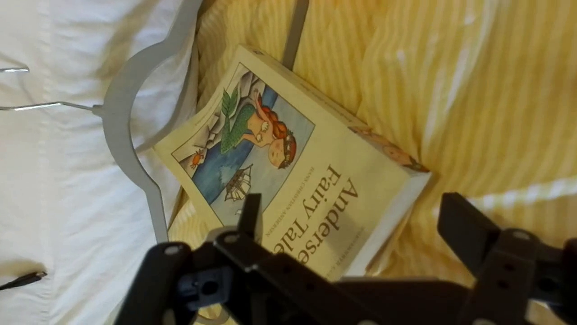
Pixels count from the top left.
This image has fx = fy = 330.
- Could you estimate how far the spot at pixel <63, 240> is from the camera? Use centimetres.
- 32.3 centimetres.
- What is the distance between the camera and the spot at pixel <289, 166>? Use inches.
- 8.8 inches.
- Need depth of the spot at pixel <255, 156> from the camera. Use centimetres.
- 24.6 centimetres.
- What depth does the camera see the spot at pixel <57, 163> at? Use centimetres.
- 28.5 centimetres.
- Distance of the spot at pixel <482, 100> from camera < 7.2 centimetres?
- Nope.
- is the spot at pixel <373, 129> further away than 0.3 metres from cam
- Nope.
